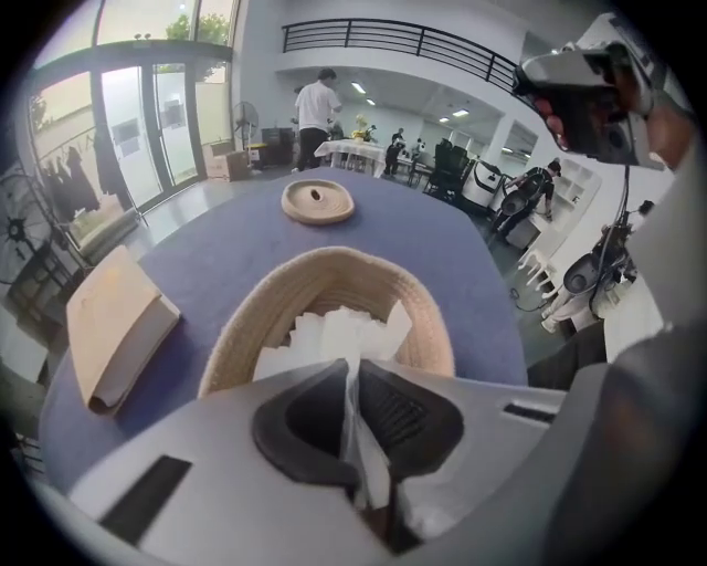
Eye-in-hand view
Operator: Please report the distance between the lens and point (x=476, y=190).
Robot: 2.47 meters
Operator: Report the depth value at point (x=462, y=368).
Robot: 0.16 meters
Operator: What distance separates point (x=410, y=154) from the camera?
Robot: 3.27 meters
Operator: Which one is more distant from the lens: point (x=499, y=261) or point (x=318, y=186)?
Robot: point (x=499, y=261)
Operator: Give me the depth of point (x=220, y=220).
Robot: 0.28 meters
